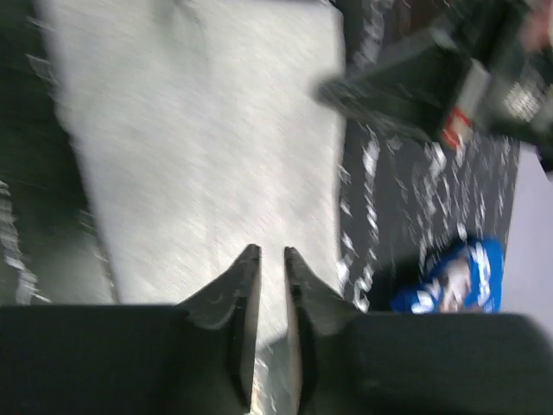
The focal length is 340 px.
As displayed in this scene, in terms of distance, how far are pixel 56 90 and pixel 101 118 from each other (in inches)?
0.92

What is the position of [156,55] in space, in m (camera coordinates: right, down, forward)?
(-0.069, -0.089, 0.191)

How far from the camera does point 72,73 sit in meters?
0.169

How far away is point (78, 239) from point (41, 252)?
0.018m

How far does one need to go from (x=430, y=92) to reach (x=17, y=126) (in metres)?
0.238

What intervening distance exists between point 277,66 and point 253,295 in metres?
0.188

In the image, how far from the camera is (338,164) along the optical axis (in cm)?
29.7

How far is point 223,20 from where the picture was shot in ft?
0.690

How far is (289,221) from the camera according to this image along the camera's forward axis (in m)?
0.274

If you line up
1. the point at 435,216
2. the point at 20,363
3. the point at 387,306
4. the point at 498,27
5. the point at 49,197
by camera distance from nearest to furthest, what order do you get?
1. the point at 20,363
2. the point at 49,197
3. the point at 498,27
4. the point at 387,306
5. the point at 435,216

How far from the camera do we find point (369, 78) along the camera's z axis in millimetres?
226

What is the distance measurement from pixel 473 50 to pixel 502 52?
16 mm

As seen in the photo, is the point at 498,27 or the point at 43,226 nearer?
the point at 43,226

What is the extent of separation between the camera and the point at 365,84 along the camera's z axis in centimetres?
22.7

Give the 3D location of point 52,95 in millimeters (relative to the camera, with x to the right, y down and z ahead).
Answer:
(-112, -57, 166)

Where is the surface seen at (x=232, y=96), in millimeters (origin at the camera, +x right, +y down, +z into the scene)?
(-30, -76, 224)

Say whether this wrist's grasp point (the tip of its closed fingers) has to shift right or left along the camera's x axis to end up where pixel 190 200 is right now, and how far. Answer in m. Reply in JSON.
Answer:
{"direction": "left", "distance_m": 0.055}

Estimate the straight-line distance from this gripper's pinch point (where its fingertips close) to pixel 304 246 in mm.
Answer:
143

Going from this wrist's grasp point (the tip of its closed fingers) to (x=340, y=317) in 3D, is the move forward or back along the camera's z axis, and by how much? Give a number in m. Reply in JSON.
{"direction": "back", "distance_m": 0.077}

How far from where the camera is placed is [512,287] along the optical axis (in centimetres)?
62.6

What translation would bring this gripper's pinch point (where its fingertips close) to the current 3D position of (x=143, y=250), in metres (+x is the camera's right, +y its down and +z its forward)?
(-0.081, 0.005, 0.058)

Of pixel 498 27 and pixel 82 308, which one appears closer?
pixel 82 308

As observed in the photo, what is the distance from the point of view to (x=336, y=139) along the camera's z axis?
289mm

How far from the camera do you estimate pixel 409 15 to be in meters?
0.316

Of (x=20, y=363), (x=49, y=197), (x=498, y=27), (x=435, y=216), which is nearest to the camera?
(x=20, y=363)

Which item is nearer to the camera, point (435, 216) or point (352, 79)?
point (352, 79)

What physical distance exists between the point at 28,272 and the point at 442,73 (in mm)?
270
